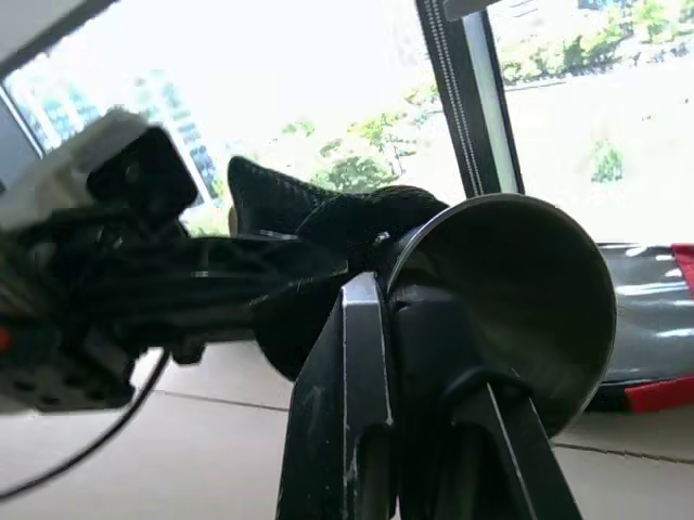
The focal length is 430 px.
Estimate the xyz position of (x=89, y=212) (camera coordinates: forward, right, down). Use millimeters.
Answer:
(139, -84, -15)

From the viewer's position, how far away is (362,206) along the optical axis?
5.04 inches

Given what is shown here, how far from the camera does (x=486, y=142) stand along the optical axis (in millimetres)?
776

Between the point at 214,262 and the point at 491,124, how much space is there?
0.748m

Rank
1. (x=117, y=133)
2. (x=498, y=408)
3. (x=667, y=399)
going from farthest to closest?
(x=667, y=399) → (x=117, y=133) → (x=498, y=408)

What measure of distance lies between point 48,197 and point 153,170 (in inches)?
1.55

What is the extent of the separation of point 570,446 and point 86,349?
249 millimetres

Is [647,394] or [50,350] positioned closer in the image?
[50,350]

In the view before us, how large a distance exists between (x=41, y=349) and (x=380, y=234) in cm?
10.6

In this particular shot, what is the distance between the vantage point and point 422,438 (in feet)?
0.198

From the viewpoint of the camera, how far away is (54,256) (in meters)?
0.132

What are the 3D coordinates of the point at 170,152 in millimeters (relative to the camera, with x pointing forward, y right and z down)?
(175, -72, -44)

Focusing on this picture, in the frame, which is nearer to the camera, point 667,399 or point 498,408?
point 498,408

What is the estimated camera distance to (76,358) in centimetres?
12.9

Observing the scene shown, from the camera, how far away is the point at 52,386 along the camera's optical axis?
132 mm

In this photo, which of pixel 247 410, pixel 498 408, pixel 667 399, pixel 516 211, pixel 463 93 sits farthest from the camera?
pixel 463 93

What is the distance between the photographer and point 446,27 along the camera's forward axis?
0.700 metres

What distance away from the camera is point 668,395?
242 mm

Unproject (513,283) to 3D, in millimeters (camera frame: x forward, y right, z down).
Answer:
(116, 46, 7)

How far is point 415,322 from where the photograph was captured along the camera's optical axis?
0.070 m

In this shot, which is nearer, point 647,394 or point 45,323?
point 45,323

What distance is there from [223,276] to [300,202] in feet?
0.127

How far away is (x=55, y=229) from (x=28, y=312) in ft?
0.090
